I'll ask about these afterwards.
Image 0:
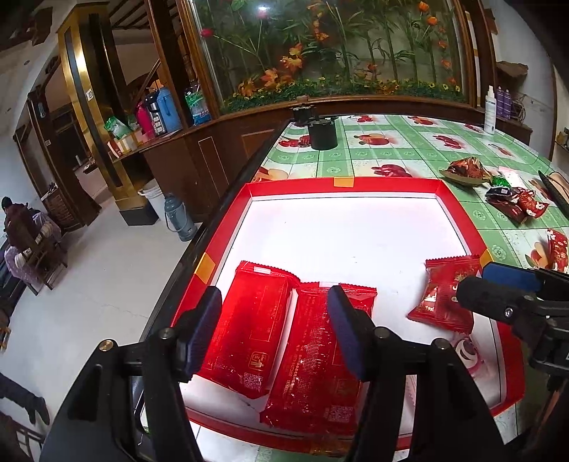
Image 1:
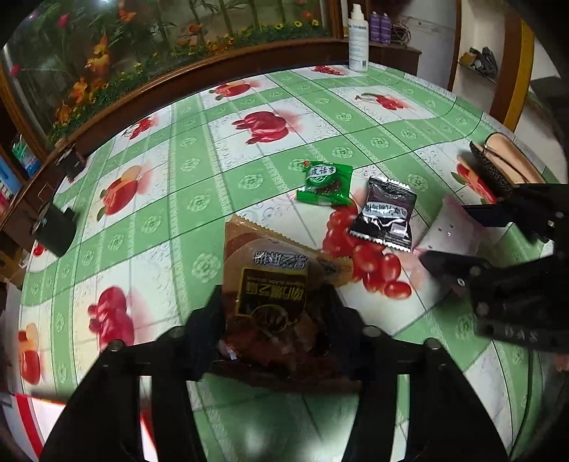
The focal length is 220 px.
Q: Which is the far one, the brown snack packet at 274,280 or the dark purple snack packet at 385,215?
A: The dark purple snack packet
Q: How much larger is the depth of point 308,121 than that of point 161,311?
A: Approximately 108 millimeters
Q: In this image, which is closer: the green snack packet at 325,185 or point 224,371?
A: Point 224,371
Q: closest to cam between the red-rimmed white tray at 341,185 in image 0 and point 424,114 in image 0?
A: The red-rimmed white tray at 341,185 in image 0
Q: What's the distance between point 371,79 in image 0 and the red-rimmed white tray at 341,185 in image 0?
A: Approximately 1256 millimeters
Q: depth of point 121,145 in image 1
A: Approximately 318 millimeters
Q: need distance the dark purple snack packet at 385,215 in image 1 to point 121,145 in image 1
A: Approximately 437 millimeters
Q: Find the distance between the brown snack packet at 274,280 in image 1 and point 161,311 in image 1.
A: Approximately 97 millimeters
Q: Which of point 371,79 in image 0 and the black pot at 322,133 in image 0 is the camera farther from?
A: Point 371,79 in image 0
